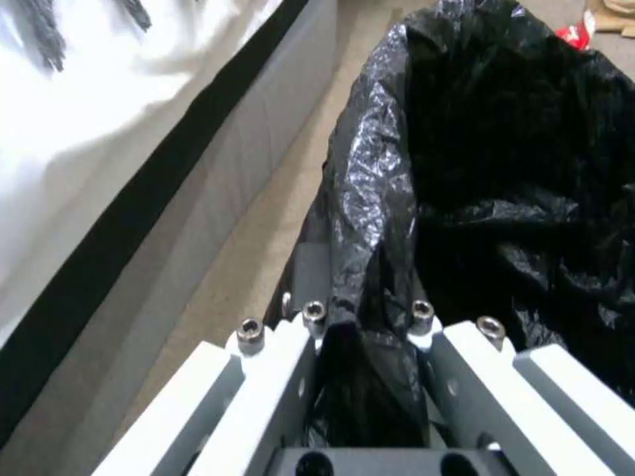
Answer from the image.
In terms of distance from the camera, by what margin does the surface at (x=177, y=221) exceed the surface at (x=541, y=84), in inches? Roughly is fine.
13 inches
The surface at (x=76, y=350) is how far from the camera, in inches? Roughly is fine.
14 inches
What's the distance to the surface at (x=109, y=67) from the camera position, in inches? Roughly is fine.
10 inches
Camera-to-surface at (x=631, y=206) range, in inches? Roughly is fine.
6 inches
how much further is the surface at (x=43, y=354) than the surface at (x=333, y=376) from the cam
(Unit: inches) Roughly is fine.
7 inches
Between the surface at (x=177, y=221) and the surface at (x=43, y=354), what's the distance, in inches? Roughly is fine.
9 inches
